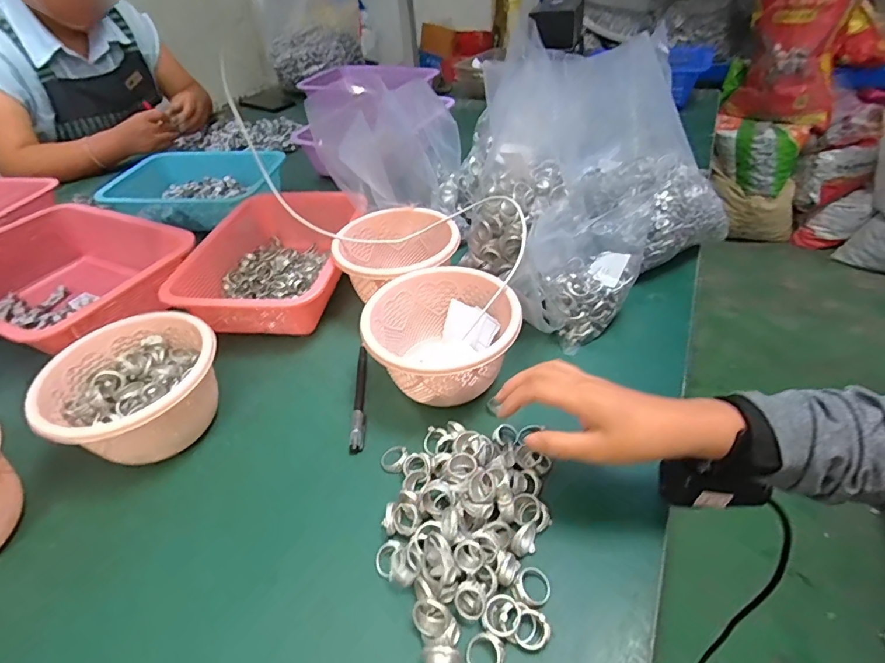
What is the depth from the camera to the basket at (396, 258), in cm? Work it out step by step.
Opposite edges: (343, 272), (452, 221)
Real span across the view ≈ 15.0 cm
Apparent span = √((452 - 343)² + (272 - 221)²) = 120 px
Focal length ≈ 460 px
Distance from the camera = focal length × real span / apparent span = 460 × 15.0 / 120 = 57.5 cm
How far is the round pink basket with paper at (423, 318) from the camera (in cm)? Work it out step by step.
Opposite edges: (359, 332), (520, 332)
Real span across the view ≈ 16.2 cm
Apparent span = 520 - 359 = 161 px
Distance from the camera = focal length × real span / apparent span = 460 × 16.2 / 161 = 46.3 cm
